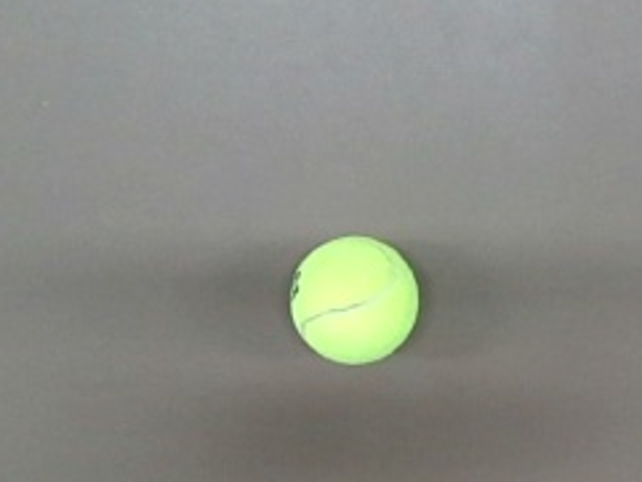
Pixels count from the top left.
The yellow-green tennis ball lies at roughly 49.9 centimetres from the camera.
A gripper closing on the yellow-green tennis ball needs an opening of about 6.1 centimetres.
